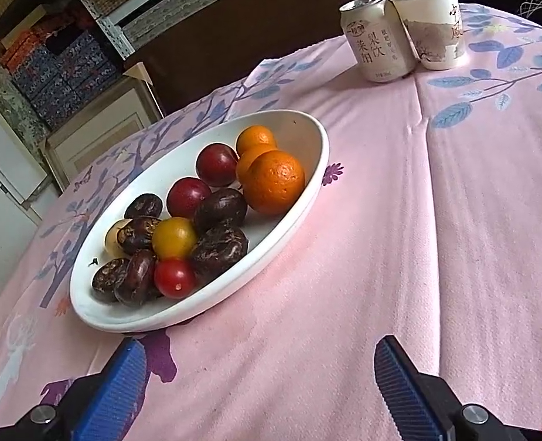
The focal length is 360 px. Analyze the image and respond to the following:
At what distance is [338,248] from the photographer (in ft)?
0.731

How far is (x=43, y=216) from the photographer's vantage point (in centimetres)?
139.4

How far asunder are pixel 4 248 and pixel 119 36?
95.2cm

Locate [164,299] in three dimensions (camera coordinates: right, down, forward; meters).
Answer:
(-0.077, 0.057, 0.251)

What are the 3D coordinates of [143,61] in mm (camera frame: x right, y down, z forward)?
(-455, -581, 1162)

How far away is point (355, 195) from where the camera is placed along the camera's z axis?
25.0 centimetres

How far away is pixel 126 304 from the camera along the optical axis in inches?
9.63

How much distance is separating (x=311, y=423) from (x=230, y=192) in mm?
161

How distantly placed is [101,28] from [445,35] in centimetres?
123.8

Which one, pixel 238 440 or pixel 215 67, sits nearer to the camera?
pixel 238 440

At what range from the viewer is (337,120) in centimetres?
34.2

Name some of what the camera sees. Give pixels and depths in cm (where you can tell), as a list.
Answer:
- drink can (376, 38): 32.5 cm
- paper cup (432, 22): 28.6 cm
- bowl (119, 316)

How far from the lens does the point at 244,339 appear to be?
0.205m

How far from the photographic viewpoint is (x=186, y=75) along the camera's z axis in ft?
3.838

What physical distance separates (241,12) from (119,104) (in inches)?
21.95

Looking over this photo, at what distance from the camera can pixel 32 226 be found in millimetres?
1330

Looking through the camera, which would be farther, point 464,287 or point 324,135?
point 324,135

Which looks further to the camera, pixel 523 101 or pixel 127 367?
pixel 523 101
